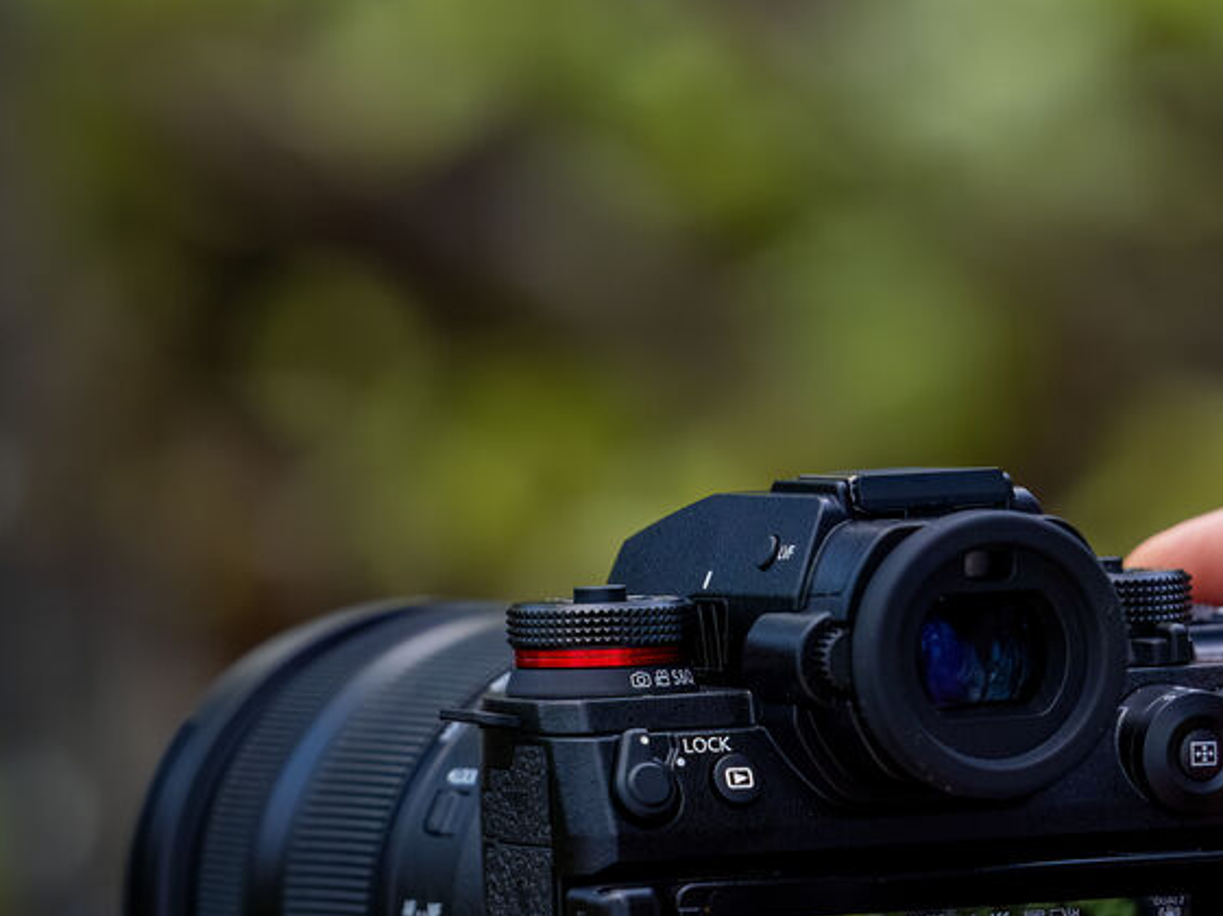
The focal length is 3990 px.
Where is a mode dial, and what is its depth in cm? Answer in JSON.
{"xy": [600, 629], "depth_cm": 49.2}
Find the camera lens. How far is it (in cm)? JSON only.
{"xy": [323, 893], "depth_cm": 57.7}
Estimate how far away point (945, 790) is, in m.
0.479
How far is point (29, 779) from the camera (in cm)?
98.3
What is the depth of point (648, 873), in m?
0.482
